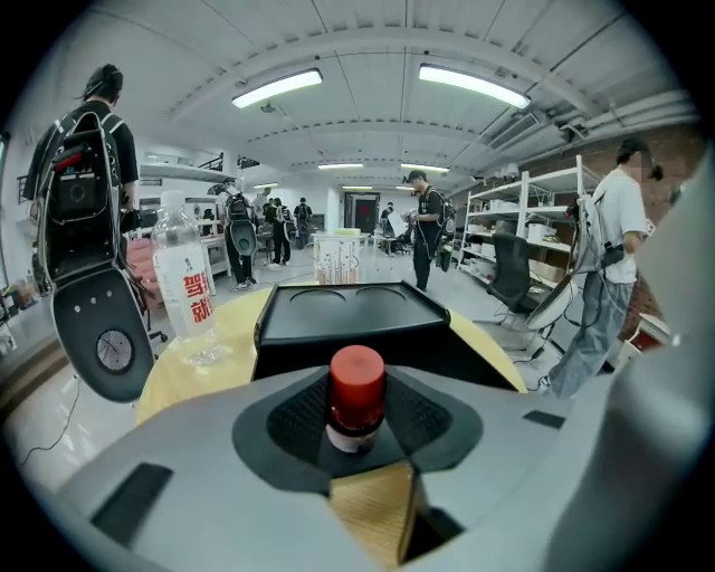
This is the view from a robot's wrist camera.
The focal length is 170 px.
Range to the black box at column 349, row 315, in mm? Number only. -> 213
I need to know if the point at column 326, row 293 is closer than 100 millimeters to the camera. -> No.
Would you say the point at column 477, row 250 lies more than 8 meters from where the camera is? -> No.
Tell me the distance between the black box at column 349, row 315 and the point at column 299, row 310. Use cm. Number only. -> 6.6
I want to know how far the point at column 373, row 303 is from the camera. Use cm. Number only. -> 24.8
